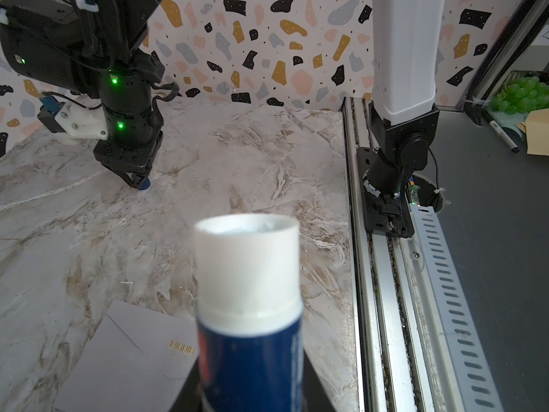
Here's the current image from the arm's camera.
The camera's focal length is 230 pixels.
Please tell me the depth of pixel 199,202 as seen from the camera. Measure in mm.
It's roughly 396 millimetres from the lens.
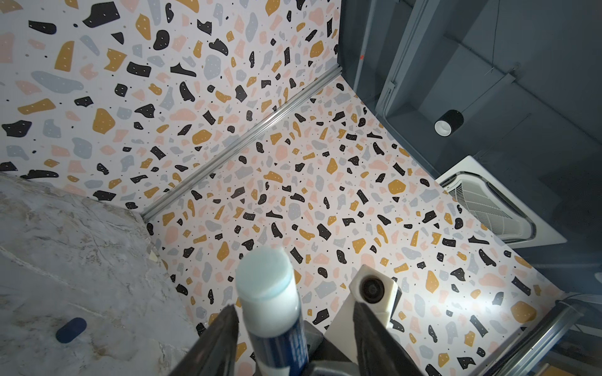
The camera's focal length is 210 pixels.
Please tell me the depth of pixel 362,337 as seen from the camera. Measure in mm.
It's roughly 80 millimetres from the lens.
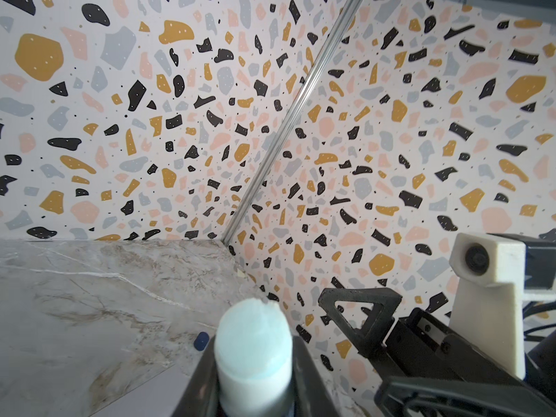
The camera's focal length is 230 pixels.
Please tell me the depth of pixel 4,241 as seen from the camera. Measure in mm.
It's roughly 414 millimetres from the lens.
